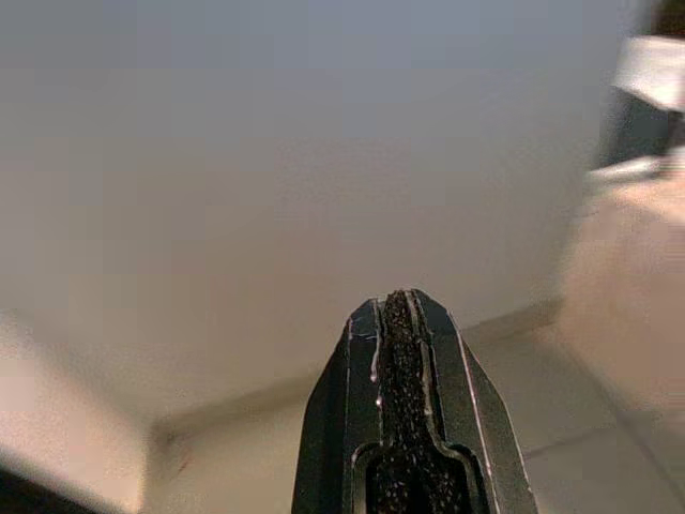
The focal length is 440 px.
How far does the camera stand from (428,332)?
82mm

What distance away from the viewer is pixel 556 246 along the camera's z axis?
2.578 feet

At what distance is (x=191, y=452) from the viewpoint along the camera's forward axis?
82.9 cm

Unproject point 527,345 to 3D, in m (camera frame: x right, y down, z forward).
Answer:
(0.375, 0.185, 0.903)

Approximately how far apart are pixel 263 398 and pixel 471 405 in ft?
2.71

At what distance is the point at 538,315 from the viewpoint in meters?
0.89

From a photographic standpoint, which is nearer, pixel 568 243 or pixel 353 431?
pixel 353 431

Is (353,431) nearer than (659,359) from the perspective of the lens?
Yes

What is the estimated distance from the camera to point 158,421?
0.81 m

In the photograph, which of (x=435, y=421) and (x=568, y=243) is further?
(x=568, y=243)

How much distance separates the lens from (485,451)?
63 mm

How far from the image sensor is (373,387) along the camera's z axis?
0.237ft

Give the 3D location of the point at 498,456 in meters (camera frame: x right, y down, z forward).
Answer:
(0.022, 0.029, 0.063)

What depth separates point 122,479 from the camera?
794mm

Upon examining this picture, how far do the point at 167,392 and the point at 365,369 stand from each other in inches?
31.25

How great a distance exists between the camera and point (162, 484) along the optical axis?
0.79 metres

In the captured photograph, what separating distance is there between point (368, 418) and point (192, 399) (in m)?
0.81

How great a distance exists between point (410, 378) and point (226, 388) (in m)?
0.79

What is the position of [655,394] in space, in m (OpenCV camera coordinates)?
(0.585, 0.262, 0.820)
